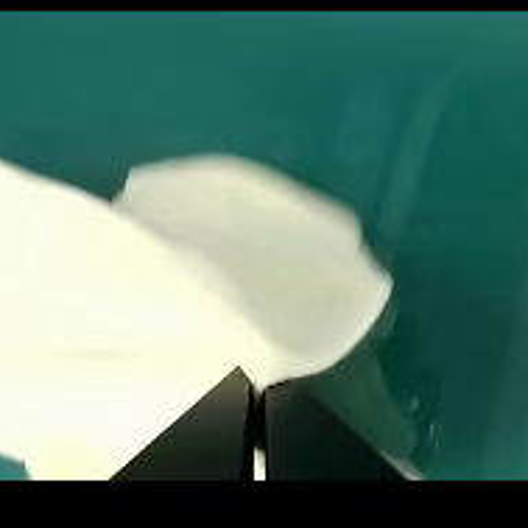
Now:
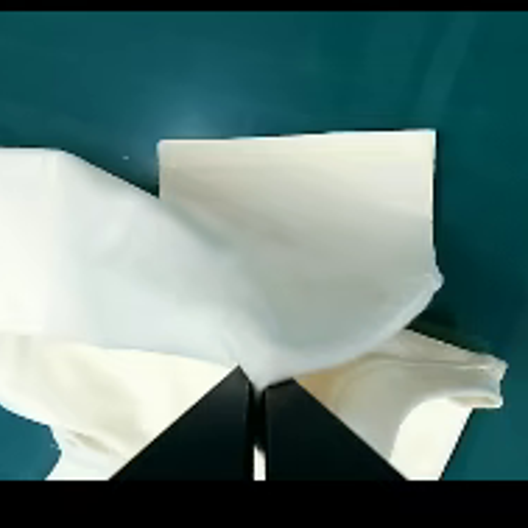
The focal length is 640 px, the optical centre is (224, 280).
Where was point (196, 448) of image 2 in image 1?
on the gripper
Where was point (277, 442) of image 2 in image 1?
on the gripper
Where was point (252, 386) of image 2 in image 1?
on the gripper
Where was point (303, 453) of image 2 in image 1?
on the gripper
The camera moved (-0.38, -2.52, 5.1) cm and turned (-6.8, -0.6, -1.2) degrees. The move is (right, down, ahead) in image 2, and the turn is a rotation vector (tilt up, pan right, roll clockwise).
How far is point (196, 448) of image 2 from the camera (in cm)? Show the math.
Match in image 1: it moves with the camera, so can't triangulate
Estimated depth ≈ 11.5 cm
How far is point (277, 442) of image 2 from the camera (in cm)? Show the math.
Match in image 1: it moves with the camera, so can't triangulate
Estimated depth ≈ 12.7 cm
